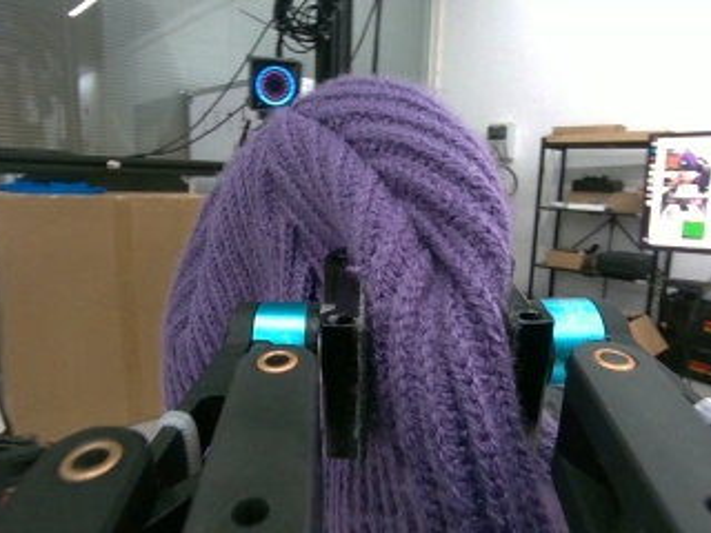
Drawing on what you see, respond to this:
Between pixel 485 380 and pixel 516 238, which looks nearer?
pixel 485 380

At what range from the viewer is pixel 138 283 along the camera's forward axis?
5.652 ft

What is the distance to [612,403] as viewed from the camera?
0.208 feet

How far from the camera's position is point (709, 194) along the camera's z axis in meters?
1.408

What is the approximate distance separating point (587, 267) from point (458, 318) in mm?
3166

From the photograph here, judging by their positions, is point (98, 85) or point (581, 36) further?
point (581, 36)

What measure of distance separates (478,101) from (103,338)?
295.7cm

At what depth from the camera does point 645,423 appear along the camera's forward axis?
60 millimetres

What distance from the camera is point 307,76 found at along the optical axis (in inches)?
53.28

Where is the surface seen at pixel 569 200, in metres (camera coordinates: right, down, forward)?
(1.397, -0.427, 3.109)

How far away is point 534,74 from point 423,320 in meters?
3.579

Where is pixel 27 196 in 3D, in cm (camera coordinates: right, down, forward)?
(-98.2, -21.0, 145.2)

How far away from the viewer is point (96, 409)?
168.6 centimetres

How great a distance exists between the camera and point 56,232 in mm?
1519

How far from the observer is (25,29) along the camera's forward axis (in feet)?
6.800

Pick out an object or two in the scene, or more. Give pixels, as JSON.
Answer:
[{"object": "beanie", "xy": [383, 187]}]

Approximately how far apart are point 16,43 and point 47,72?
0.475ft
